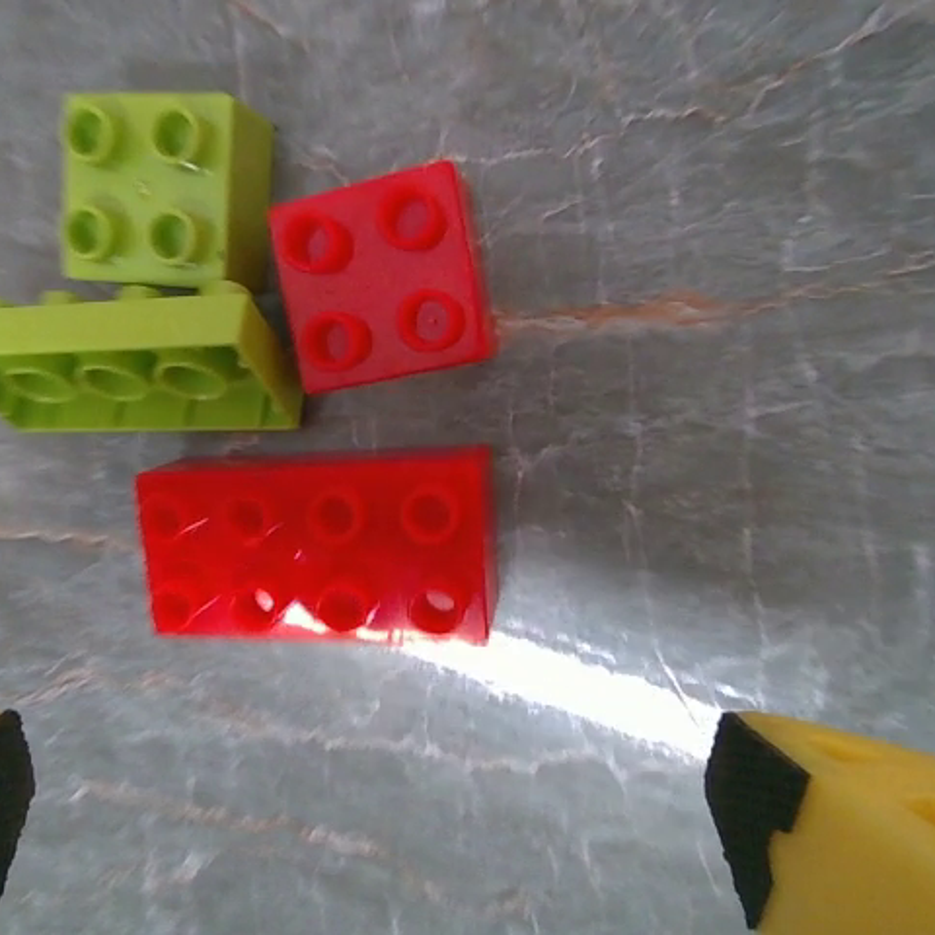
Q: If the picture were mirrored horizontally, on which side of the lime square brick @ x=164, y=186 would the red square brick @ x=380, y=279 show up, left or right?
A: left
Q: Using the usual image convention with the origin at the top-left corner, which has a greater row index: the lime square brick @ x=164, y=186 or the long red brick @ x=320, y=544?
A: the long red brick
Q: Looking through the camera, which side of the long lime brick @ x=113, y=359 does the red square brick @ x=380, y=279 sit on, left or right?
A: right
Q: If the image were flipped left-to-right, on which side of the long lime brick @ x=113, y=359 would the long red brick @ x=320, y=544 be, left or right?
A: left
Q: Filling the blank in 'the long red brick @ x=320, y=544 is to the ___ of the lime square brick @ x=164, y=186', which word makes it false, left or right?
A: left
